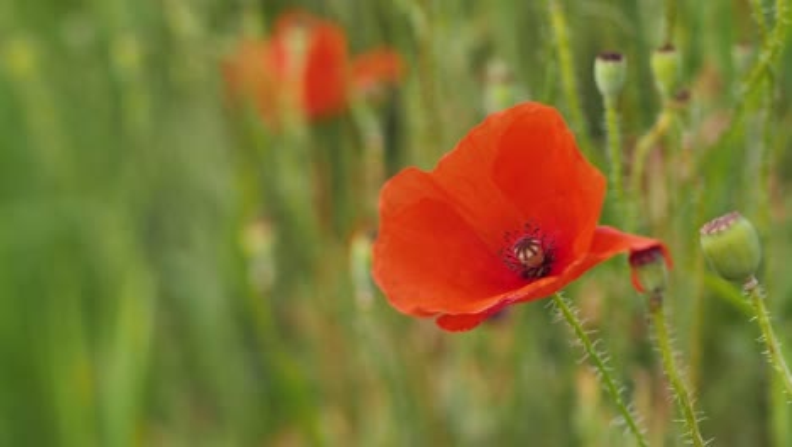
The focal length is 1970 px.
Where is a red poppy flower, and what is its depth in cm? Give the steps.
Location: (493, 222)
Edges: (374, 276), (598, 171)
Size in the image = √((598 - 374)² + (276 - 171)²) = 247 px
Physical size ≈ 5.9 cm
Distance = focal length × physical size / size in the image = 1970 × 5.9 / 247 = 47.1 cm
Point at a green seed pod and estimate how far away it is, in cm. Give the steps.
Location: (731, 246)
Edges: (718, 217), (747, 280)
Size in the image = √((747 - 718)² + (280 - 217)²) = 69 px
Physical size ≈ 1.5 cm
Distance = focal length × physical size / size in the image = 1970 × 1.5 / 69 = 42.8 cm
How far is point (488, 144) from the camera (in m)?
0.462
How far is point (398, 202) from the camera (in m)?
0.468
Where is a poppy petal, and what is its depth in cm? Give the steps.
Location: (555, 283)
Edges: (442, 327), (655, 239)
Size in the image = √((655 - 442)² + (327 - 239)²) = 230 px
Physical size ≈ 5.0 cm
Distance = focal length × physical size / size in the image = 1970 × 5.0 / 230 = 42.8 cm
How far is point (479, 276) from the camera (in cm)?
48.0
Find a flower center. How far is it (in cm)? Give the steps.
Location: (528, 254)
Edges: (506, 236), (549, 271)
Size in the image = √((549 - 506)² + (271 - 236)²) = 55 px
Physical size ≈ 1.3 cm
Distance = focal length × physical size / size in the image = 1970 × 1.3 / 55 = 46.6 cm
